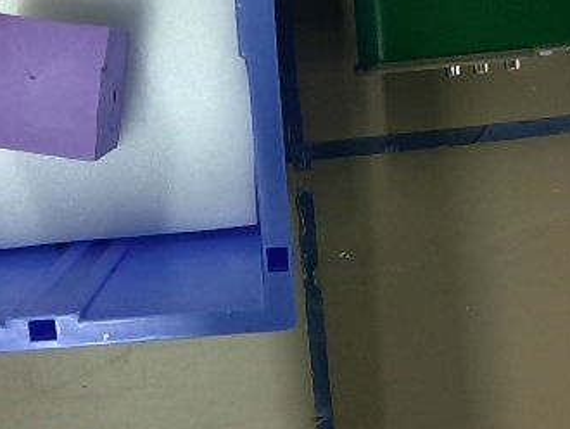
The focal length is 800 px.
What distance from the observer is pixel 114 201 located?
419mm

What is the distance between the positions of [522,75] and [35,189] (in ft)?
0.901

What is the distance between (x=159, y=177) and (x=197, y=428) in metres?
0.165

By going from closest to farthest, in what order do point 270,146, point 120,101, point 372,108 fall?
point 270,146
point 120,101
point 372,108

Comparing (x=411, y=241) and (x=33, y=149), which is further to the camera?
(x=411, y=241)

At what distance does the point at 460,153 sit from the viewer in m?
0.458

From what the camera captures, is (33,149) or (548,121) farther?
(548,121)

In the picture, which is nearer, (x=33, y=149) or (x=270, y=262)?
(x=270, y=262)

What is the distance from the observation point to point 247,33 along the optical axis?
0.302 metres

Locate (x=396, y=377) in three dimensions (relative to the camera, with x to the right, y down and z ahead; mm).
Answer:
(67, 97, 485)

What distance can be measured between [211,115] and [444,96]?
135 mm

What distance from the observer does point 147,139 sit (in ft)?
1.359

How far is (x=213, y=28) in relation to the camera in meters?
0.405

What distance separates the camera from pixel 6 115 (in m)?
0.352

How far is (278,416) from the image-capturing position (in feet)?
1.604

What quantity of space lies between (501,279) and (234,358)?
0.165 metres

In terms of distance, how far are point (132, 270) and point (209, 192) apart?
6.3 cm

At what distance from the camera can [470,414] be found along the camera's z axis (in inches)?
19.31

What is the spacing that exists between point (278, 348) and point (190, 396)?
0.199 feet

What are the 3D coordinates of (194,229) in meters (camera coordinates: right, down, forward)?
(-0.048, 0.008, 0.424)

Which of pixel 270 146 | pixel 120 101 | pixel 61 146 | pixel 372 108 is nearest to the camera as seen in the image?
pixel 270 146

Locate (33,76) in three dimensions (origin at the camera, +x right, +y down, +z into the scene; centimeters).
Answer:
(-11.1, -6.1, 34.9)

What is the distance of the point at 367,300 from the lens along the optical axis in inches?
18.69
